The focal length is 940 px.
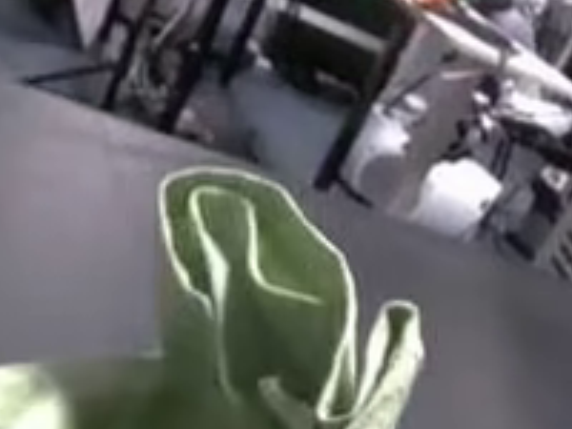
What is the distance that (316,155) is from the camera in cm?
344.2

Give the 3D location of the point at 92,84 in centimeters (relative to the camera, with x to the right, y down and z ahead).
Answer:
(-59.3, -39.7, 292.5)

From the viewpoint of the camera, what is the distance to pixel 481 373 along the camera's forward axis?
22.48 inches

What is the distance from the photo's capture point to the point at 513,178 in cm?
359.5

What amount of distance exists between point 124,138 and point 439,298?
23.6 cm

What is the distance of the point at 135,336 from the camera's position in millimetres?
435

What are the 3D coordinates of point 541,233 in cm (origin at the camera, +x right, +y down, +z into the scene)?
(95.9, 7.2, 349.7)

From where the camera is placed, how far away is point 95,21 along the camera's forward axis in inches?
131.24

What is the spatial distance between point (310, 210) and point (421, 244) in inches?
4.05

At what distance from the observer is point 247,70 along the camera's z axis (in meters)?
3.974

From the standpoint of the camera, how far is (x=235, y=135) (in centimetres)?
322.3

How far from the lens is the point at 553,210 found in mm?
3466

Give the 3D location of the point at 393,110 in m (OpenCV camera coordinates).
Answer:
(0.396, -0.380, 3.473)

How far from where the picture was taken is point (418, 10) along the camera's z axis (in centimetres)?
175.8
